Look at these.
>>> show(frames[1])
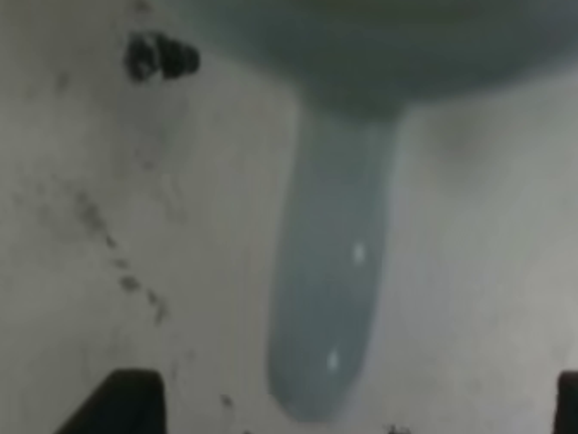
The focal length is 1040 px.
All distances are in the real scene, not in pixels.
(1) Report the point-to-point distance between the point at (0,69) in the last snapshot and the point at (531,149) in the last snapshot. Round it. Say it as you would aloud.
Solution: Eight centimetres.
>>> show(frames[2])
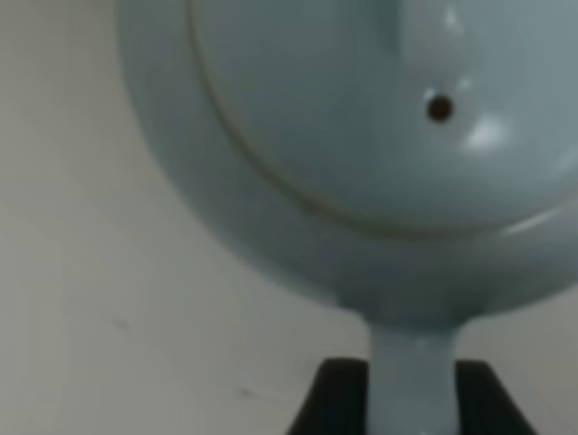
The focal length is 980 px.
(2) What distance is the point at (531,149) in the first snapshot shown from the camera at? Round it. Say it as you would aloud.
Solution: Sixteen centimetres.
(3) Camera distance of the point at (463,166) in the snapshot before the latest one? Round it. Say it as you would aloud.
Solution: Sixteen centimetres.
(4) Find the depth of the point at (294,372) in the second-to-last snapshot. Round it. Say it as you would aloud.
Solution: Eighteen centimetres.
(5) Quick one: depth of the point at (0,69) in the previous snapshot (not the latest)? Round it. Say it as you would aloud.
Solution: Sixteen centimetres.
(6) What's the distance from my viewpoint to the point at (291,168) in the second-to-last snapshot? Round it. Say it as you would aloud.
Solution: Seventeen centimetres.
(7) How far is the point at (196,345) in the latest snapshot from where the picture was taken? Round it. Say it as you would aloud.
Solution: Twenty-nine centimetres.
